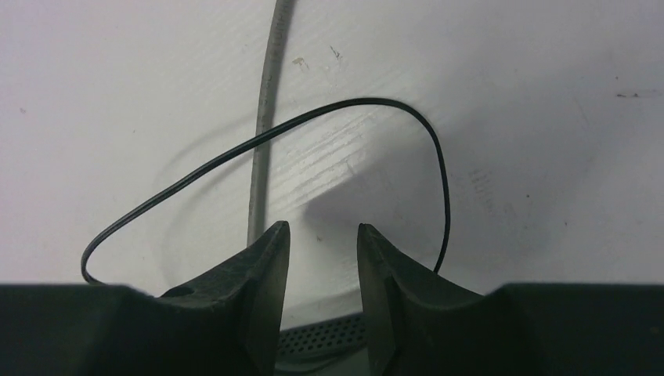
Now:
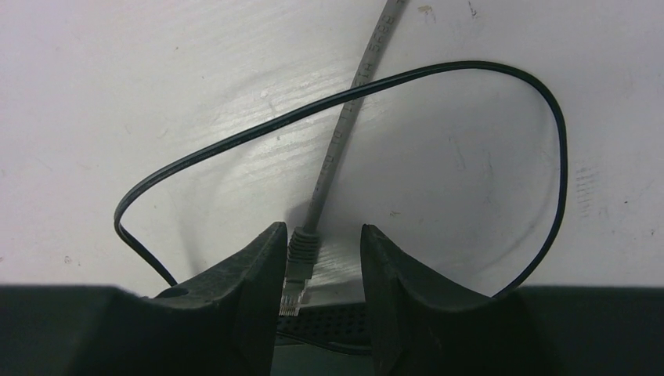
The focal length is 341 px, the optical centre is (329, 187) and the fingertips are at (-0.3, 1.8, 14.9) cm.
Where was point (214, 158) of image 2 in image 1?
[175, 210]
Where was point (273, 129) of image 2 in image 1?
[210, 169]
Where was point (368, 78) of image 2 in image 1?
[267, 127]
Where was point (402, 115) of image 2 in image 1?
[304, 152]
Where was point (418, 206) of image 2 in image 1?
[338, 229]
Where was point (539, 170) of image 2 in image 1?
[433, 181]
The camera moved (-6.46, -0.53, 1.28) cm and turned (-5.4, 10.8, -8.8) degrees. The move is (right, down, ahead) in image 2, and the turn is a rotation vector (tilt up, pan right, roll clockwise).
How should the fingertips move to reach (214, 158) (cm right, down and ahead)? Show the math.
Match in image 1: (175, 210)
Lens distortion: small
Corrected for the turn = (175, 210) rotated by (5.4, -10.8, 8.8) degrees = (90, 147)
Parallax in x = 90 - 214 = -124 px
Pixels from centre = 90 - 329 = -239 px
Depth = (focal length × move right - pixels from centre × move ahead) / parallax = (341 × (-6.46) - (-239) × 1.28) / (-124) = (-2202.86 - (-305.92)) / (-124) = -1896.94 / (-124) = 15.3 cm
Right of the camera = (x - centre x) × depth / focal length = (214 - 329) × 15.3 / 341 = -5.2 cm
Down from the camera = (y - centre y) × depth / focal length = (158 - 187) × 15.3 / 341 = -1.3 cm
From the fingertips = (right, down, depth) - fingertips = (-5.2, -1.3, 15.3) - (-0.3, 1.8, 14.9) = (-4.9, -3.1, 0.4) cm
Is that point where the fingertips would close? no
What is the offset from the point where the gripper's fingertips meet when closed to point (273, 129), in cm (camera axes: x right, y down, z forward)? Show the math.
Match in image 1: (210, 169)
Lens distortion: small
Corrected for the turn = (210, 169) rotated by (5.4, -10.8, 8.8) degrees = (137, 108)
Parallax in x = 137 - 273 = -136 px
Pixels from centre = 137 - 329 = -192 px
Depth = (focal length × move right - pixels from centre × move ahead) / parallax = (341 × (-6.46) - (-192) × 1.28) / (-136) = (-2202.86 - (-245.76)) / (-136) = -1957.1 / (-136) = 14.4 cm
Right of the camera = (x - centre x) × depth / focal length = (273 - 329) × 14.4 / 341 = -2.4 cm
Down from the camera = (y - centre y) × depth / focal length = (129 - 187) × 14.4 / 341 = -2.4 cm
From the fingertips = (right, down, depth) - fingertips = (-2.4, -2.4, 14.4) - (-0.3, 1.8, 14.9) = (-2.1, -4.2, -0.5) cm
Is that point where the fingertips would close? no
